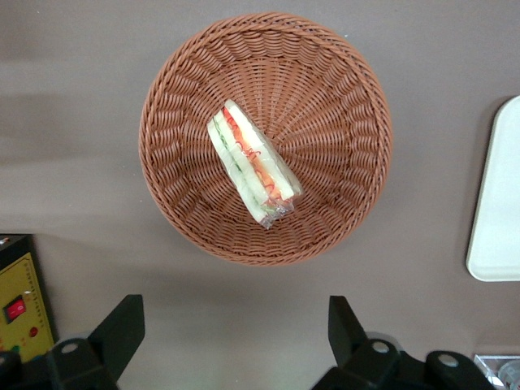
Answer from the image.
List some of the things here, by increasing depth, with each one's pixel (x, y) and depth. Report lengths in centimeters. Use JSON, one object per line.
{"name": "wrapped sandwich", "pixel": [266, 185], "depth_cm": 31.1}
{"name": "brown wicker basket", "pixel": [324, 110], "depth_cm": 38.5}
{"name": "yellow black control box", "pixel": [27, 329], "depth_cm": 45.0}
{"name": "white tray", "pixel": [493, 254], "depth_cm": 45.9}

